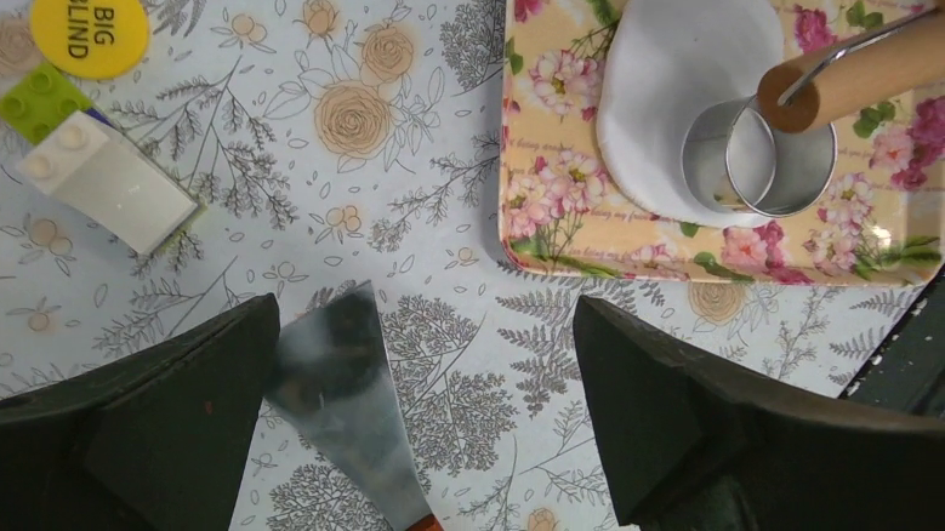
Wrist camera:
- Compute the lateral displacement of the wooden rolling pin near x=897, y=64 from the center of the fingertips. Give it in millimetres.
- The TCP must translate sideways to align with the wooden rolling pin near x=897, y=64, by 182 millimetres right.
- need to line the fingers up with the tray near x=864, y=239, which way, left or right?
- Aligning the TCP with the tray near x=864, y=239 requires a shift to the right.
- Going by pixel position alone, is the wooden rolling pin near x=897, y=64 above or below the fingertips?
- In the picture, the wooden rolling pin near x=897, y=64 is above the fingertips.
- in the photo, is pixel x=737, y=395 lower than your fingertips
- Yes.
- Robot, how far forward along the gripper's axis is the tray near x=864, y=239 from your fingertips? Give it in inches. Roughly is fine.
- Along where the gripper points, the separation between its tips and the tray near x=864, y=239 is 5 inches.
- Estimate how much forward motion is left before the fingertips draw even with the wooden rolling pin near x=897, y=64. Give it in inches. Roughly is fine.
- The approach-axis offset between the TCP and the wooden rolling pin near x=897, y=64 is 4 inches.
